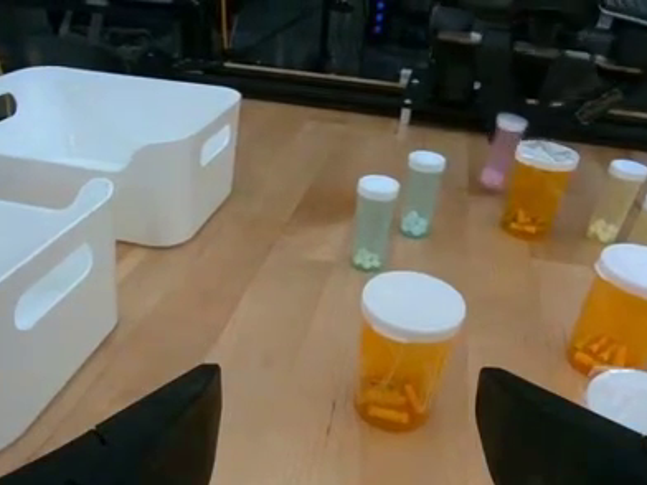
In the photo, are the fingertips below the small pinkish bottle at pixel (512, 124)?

Yes.

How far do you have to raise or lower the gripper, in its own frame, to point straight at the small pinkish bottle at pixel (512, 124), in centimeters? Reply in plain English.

For the arm to point straight at the small pinkish bottle at pixel (512, 124), its up/down shift in the tool frame is 4cm up.

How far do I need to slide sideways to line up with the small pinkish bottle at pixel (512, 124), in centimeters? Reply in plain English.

With respect to the gripper tips, the lateral displacement of the small pinkish bottle at pixel (512, 124) is 17cm to the right.

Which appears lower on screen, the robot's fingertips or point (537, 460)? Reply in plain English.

Point (537, 460) is lower in the photo.

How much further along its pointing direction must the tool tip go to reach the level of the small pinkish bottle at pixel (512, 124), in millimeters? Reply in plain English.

For the fingertips to be even with the small pinkish bottle at pixel (512, 124), the arm must advance 398mm.

